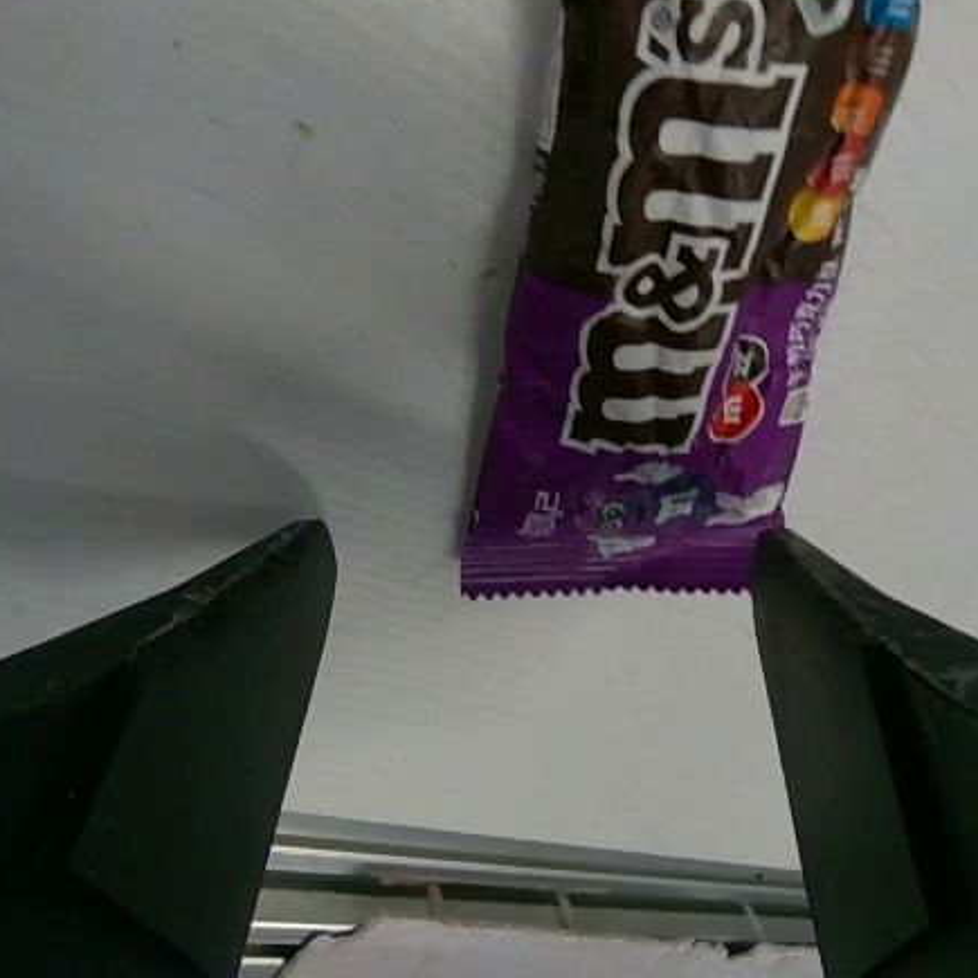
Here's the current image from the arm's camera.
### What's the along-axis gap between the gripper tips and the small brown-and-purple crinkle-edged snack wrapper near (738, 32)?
1.0 inches

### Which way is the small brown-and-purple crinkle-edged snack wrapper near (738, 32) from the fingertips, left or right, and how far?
right 1.0 inches

